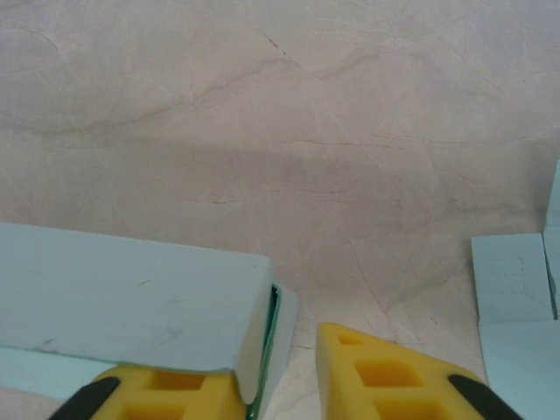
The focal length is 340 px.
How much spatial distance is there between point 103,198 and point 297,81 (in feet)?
0.479

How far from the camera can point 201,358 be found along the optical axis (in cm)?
7.1

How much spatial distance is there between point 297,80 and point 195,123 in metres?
0.072

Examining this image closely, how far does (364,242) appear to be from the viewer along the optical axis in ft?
0.640

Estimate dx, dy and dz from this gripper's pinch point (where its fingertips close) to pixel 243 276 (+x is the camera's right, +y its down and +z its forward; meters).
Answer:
(-0.010, -0.017, 0.003)

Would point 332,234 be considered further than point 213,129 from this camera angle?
No

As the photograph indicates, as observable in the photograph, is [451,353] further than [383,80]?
No

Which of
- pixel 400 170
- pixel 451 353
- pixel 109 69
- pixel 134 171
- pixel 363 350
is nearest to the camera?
pixel 363 350

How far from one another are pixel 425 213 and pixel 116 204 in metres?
0.188

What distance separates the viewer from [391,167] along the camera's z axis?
0.203 meters

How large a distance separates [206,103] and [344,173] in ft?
0.334

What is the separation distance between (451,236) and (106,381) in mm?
182

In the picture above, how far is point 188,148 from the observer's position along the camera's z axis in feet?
0.727

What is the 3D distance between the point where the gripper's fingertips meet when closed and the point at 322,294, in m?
0.102

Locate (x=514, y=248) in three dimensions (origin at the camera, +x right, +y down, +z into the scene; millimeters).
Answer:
(127, 20, 182)

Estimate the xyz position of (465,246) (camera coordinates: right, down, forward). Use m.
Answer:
(0.105, 0.019, 0.188)

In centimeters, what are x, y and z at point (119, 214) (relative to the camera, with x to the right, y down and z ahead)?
(-9.9, 0.2, 21.7)

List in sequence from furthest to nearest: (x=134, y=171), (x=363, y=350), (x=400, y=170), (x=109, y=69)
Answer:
1. (x=109, y=69)
2. (x=134, y=171)
3. (x=400, y=170)
4. (x=363, y=350)

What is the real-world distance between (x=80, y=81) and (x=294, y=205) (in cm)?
17.9

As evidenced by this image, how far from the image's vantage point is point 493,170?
0.642ft

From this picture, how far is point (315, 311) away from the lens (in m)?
0.190

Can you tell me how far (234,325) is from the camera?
82mm

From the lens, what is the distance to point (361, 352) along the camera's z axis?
0.237 ft

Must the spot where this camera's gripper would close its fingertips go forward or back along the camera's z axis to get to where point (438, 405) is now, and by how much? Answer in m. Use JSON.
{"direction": "back", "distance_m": 0.036}

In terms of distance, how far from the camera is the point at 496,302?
0.179 meters

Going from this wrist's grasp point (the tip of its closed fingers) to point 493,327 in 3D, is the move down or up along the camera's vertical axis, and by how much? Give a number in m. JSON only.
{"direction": "down", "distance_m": 0.025}
